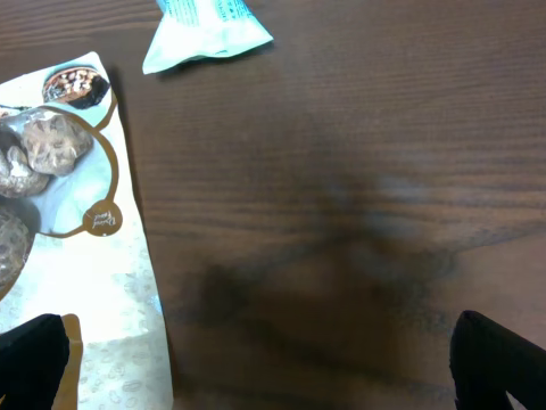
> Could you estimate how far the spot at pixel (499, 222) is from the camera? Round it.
19 cm.
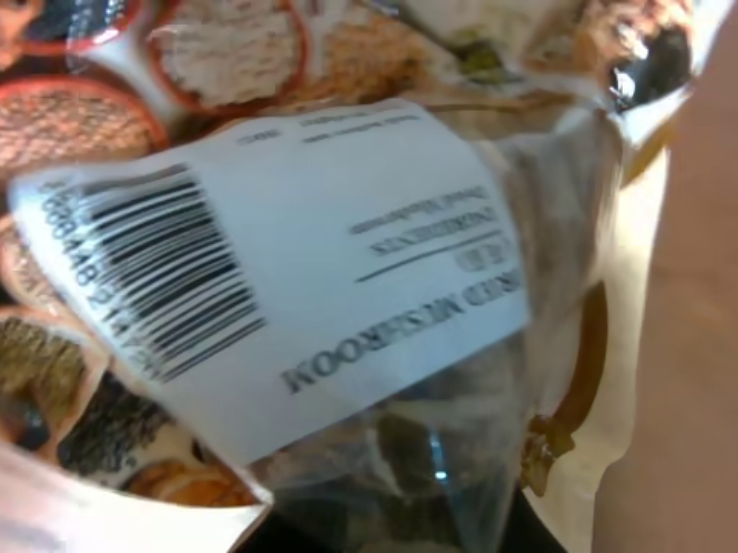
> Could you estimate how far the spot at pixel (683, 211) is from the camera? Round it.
22 cm.
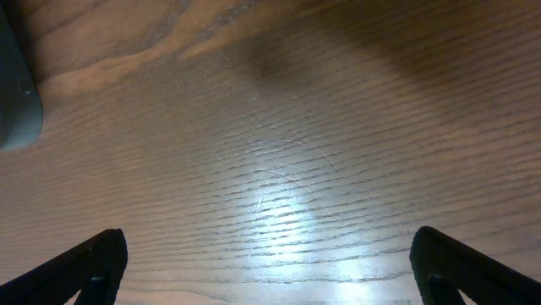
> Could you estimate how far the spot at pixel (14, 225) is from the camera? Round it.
26 cm.
